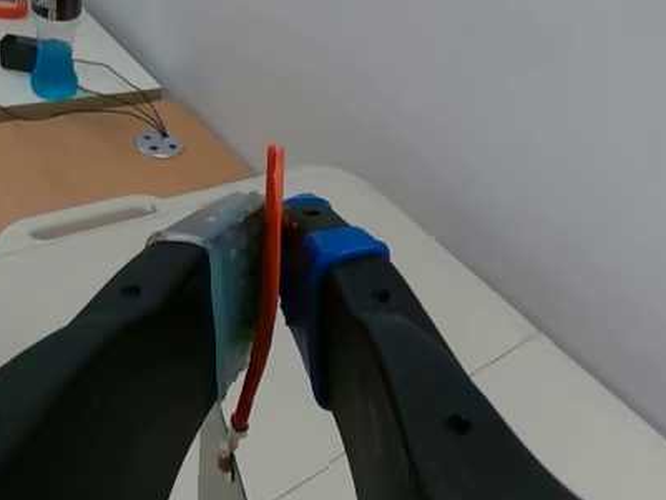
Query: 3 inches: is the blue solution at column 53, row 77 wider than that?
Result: Nope
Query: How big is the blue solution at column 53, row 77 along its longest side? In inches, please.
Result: ~4 inches
